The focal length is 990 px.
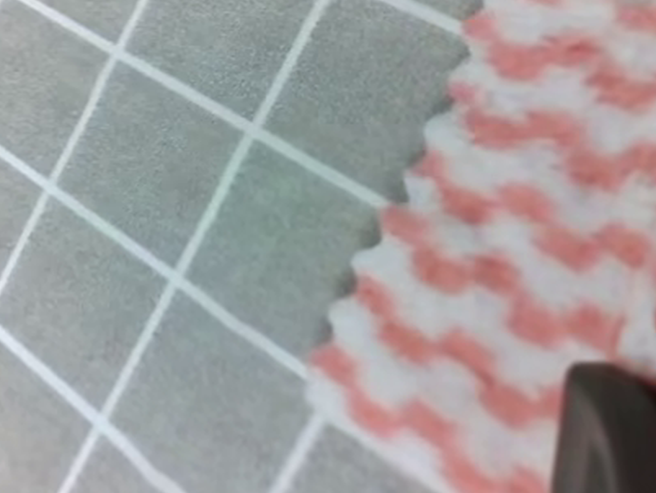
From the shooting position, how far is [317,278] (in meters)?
0.21

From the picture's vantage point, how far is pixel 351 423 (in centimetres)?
19.9

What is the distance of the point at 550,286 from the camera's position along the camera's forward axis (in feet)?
0.61

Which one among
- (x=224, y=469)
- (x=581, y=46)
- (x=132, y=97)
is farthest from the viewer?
(x=132, y=97)

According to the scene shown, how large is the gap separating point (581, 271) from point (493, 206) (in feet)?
0.07

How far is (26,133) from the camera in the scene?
253 millimetres

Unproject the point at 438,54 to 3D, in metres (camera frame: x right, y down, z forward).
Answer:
(0.022, -0.039, 0.204)

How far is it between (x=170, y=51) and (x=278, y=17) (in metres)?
0.03

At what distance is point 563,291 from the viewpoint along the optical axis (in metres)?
0.18

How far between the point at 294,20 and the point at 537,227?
74 mm

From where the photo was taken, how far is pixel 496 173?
19.3cm

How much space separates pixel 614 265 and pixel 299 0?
0.09 metres

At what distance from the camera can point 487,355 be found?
0.616 feet

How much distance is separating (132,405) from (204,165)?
0.189 ft

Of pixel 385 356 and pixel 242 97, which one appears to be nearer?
pixel 385 356

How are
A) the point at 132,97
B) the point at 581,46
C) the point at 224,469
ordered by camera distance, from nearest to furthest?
the point at 581,46
the point at 224,469
the point at 132,97

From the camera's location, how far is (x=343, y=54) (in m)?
0.21

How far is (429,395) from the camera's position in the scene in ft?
0.63

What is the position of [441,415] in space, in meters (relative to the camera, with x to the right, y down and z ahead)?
(0.021, 0.032, 0.190)

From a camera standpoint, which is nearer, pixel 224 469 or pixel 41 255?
pixel 224 469

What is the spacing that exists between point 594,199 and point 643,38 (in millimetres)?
30

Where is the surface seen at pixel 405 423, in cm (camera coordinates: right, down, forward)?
(1.5, 3.4, 19.3)
